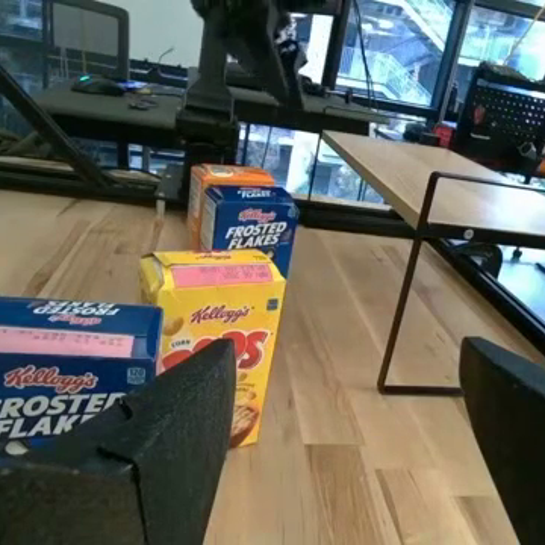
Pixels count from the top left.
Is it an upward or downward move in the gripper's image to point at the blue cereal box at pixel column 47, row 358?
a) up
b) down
b

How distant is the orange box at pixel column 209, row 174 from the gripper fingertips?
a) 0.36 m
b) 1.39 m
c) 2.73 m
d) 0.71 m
a

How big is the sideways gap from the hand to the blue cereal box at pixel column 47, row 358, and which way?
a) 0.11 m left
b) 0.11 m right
a

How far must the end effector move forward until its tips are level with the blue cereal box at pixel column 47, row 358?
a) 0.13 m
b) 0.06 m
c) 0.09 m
b

